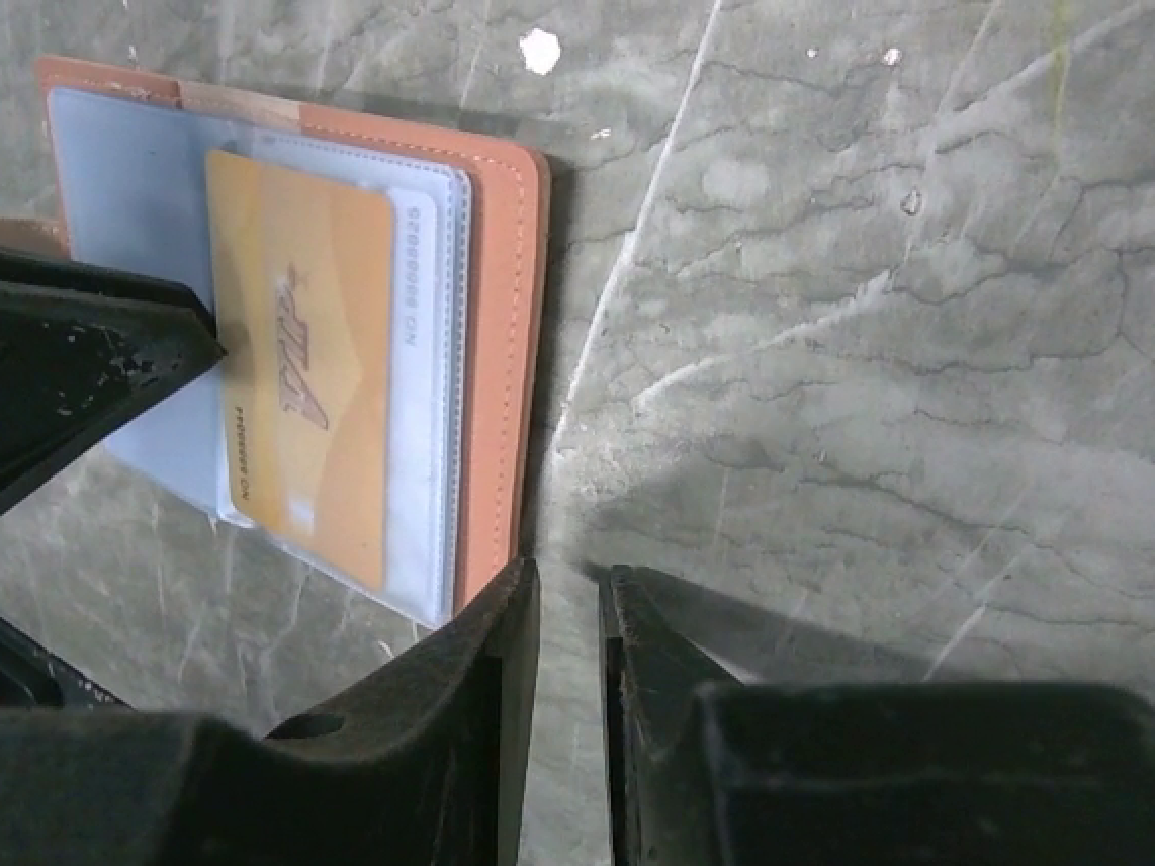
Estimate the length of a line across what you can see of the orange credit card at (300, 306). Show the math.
Actual size ≈ 8.3 cm
Endpoints: (300, 172), (300, 547)
Size in pixels = 547 - 172 = 375 px
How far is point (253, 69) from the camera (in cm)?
16.2
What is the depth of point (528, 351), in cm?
14.0
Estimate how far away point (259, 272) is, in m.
0.16
